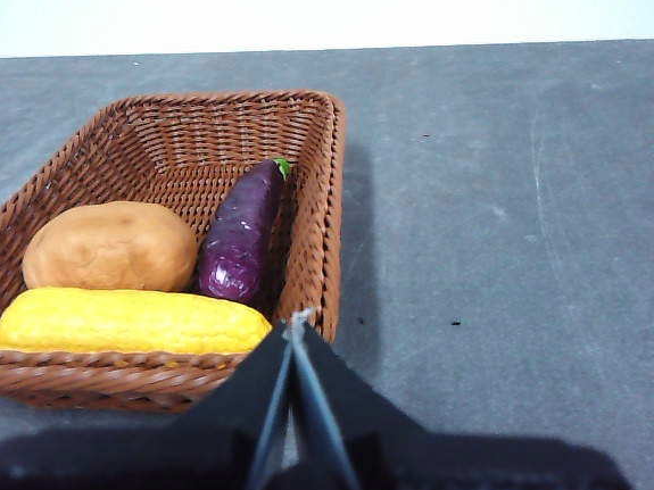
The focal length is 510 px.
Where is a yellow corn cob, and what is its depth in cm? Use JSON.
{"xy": [48, 318], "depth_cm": 23.2}
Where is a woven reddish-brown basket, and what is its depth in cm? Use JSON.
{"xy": [174, 151], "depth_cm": 42.6}
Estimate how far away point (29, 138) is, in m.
0.518
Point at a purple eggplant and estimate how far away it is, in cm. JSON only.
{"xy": [233, 257], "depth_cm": 26.3}
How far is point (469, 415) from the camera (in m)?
0.239
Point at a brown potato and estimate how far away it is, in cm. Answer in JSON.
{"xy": [114, 245], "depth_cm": 25.2}
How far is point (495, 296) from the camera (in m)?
0.301
